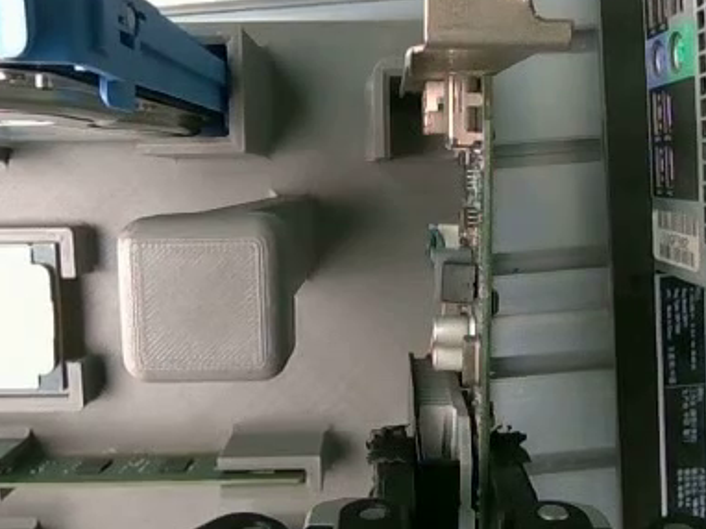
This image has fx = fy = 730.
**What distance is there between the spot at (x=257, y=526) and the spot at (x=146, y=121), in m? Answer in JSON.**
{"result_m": 0.115}

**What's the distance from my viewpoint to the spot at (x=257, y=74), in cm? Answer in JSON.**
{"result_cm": 23.8}

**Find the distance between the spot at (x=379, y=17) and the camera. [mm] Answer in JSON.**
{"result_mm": 259}

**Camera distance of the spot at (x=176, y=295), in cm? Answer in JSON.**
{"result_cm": 12.7}

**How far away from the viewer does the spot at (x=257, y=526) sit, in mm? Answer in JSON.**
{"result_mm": 103}

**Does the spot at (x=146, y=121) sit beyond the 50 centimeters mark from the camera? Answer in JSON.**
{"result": false}

